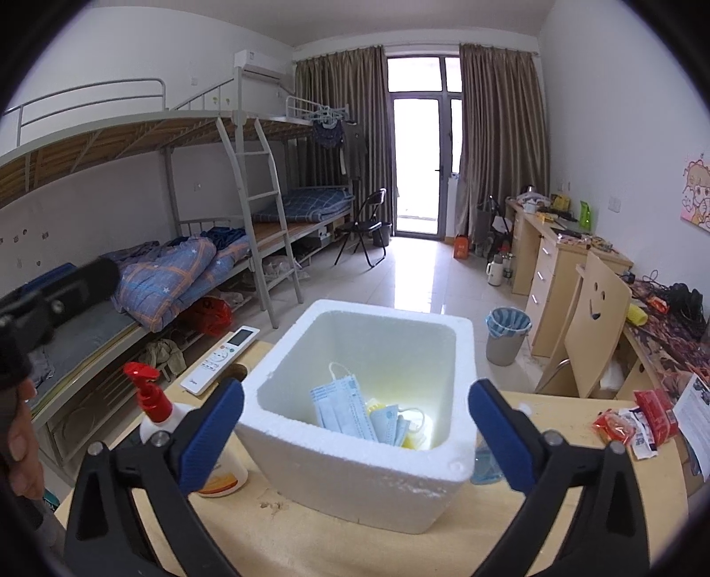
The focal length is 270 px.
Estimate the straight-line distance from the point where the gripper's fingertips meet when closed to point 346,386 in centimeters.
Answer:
10.3

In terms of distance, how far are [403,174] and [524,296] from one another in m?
2.219

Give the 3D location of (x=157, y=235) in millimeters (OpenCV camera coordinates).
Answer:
(-1762, -602, 1900)

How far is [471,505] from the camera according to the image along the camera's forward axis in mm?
222

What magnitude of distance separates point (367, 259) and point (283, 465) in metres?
2.658

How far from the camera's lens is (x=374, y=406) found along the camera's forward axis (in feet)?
1.002

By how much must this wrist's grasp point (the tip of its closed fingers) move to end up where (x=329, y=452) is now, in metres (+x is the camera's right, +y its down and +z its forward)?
(-0.016, 0.052, 0.015)

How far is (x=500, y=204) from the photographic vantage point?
9.108ft

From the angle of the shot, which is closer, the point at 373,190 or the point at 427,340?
the point at 427,340

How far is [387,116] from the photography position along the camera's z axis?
286.5 centimetres

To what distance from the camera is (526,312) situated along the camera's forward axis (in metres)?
1.632

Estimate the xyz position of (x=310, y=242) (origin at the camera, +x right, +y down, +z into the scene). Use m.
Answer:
(-0.503, -0.675, 2.986)

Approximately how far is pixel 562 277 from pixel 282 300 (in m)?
2.014

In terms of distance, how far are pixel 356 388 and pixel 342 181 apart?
143.14 inches

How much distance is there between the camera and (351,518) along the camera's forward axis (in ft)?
0.695

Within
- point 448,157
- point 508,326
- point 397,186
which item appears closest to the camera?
point 508,326

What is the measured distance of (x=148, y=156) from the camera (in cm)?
156.9

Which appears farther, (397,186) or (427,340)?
(397,186)

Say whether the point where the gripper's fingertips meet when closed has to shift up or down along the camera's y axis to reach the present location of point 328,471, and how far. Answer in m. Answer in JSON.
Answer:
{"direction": "down", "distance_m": 0.076}

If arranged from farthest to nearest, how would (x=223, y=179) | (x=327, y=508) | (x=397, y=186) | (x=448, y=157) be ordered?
(x=397, y=186), (x=448, y=157), (x=223, y=179), (x=327, y=508)

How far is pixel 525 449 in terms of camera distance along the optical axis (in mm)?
62

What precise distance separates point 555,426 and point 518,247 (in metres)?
2.209

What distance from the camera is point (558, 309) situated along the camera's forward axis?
49.11 inches

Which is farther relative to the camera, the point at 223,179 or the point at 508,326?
the point at 223,179

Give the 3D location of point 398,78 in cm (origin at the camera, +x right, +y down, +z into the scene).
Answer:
(56.5, -294.0, 264.3)

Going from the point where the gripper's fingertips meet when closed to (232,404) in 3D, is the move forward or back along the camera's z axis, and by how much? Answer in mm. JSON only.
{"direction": "back", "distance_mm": 32}

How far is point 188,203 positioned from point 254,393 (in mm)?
2710
